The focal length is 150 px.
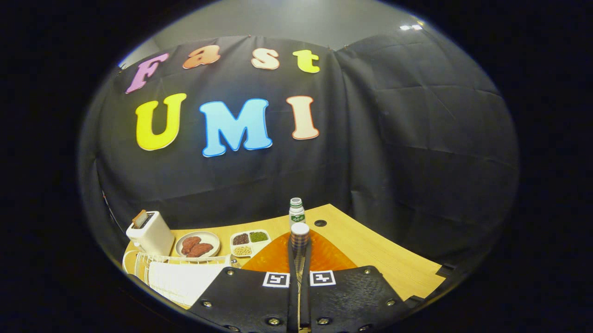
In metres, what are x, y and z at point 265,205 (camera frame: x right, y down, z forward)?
(-0.193, 0.208, 0.796)

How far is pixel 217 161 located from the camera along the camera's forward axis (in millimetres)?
651

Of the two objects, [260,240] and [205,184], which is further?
[205,184]

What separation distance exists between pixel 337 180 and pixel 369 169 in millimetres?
229

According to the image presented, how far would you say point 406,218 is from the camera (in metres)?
0.677

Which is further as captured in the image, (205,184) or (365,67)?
(365,67)

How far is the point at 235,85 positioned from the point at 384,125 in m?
0.856

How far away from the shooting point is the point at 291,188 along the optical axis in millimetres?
857

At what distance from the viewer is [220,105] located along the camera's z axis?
0.608 m

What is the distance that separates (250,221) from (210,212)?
22.9 cm

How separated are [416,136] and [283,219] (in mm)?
814

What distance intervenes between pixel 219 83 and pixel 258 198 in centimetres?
74.6

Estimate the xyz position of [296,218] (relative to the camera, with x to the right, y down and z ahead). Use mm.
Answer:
(-14, 171, 469)

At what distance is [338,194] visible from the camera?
1.020 metres

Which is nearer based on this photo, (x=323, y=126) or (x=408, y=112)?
(x=408, y=112)

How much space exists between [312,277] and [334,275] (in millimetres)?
12

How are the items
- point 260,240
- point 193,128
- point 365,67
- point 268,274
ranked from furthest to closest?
point 365,67
point 193,128
point 260,240
point 268,274

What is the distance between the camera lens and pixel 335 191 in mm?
1002

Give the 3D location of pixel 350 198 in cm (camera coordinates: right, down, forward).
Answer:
(36.2, 21.6, 103.4)

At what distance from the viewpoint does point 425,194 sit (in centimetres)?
57.4

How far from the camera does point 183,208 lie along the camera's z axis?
0.578 meters

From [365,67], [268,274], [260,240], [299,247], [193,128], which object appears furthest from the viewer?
[365,67]

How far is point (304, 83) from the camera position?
31.44 inches
